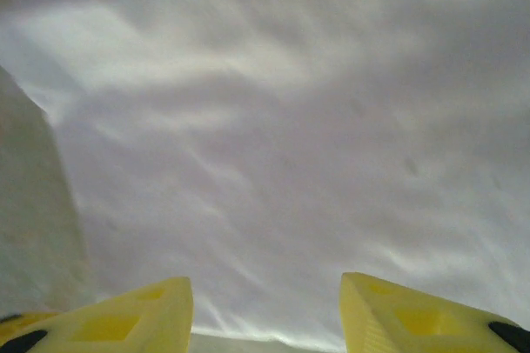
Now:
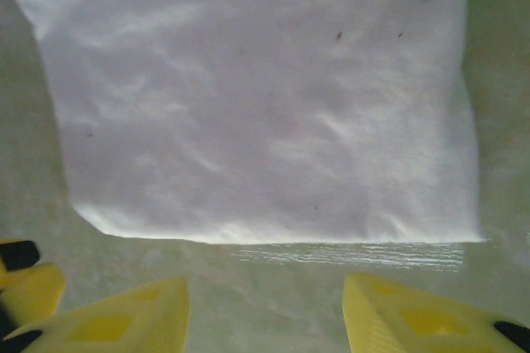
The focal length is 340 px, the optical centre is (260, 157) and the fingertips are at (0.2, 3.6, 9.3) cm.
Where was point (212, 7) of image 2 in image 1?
[250, 111]
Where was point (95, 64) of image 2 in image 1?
[116, 156]
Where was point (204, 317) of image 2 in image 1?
out of view
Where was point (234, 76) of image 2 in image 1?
[278, 188]
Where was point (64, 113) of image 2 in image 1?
[84, 199]
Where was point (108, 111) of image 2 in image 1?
[132, 204]
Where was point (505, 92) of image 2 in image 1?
out of view
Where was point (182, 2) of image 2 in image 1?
[215, 104]
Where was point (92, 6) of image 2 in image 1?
[110, 98]
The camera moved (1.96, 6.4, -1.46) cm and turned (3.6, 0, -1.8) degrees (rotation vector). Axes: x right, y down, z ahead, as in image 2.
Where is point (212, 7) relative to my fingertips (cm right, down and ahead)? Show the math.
Match in image 1: (250, 111)
Lens distortion: small
Corrected for the turn = (250, 111) rotated by (-3.6, 0, 1.8) degrees = (251, 132)
Shift in y = 132 − 7 = 125 px
Pixels from centre = 132 − 157 = -25 px
Depth = (focal length × move down − pixels from centre × move ahead) / shift = (340 × 6.4 − (-25) × (-1.46)) / 125 = (2176 − 36.5) / 125 = 2139.5 / 125 = 17.1 cm
Right of the camera = (x − centre x) × depth / focal length = (212 − 260) × 17.1 / 340 = -2.4 cm
Down from the camera = (y − centre y) × depth / focal length = (7 − 157) × 17.1 / 340 = -7.5 cm
Offset = (right, down, depth) − fingertips = (-2.4, -7.5, 17.1) − (0.2, 3.6, 9.3) = (-2.6, -11.1, 7.8) cm
Between the fingers? no
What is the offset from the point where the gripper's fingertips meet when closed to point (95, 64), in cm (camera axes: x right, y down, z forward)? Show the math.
Match in image 1: (116, 156)
Lens distortion: small
Corrected for the turn = (116, 156) rotated by (-3.6, 0, 1.8) degrees = (116, 173)
Shift in y = 173 − 64 = 109 px
Pixels from centre = 173 − 157 = 16 px
Depth = (focal length × move down − pixels from centre × move ahead) / shift = (340 × 6.4 − 16 × (-1.46)) / 109 = (2176 − (-23.36)) / 109 = 2199.36 / 109 = 20.2 cm
Right of the camera = (x − centre x) × depth / focal length = (95 − 260) × 20.2 / 340 = -9.8 cm
Down from the camera = (y − centre y) × depth / focal length = (64 − 157) × 20.2 / 340 = -5.5 cm
Offset = (right, down, depth) − fingertips = (-9.8, -5.5, 20.2) − (0.2, 3.6, 9.3) = (-10.0, -9.1, 10.9) cm
Between the fingers? no
